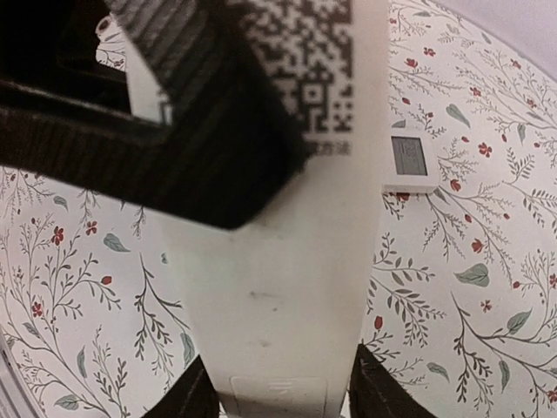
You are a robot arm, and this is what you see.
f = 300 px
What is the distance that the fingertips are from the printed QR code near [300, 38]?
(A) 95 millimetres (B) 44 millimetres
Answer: A
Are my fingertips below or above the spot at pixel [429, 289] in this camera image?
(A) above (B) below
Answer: B
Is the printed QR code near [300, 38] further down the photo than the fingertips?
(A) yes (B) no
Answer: B
